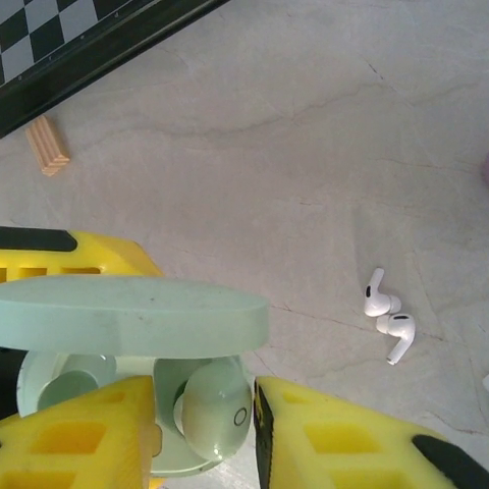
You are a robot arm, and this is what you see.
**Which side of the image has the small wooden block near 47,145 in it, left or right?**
left

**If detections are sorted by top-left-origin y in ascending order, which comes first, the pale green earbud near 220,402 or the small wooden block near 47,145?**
the small wooden block

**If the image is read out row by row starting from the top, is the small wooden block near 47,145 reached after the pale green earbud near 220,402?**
no

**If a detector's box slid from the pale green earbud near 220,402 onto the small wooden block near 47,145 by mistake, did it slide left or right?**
left

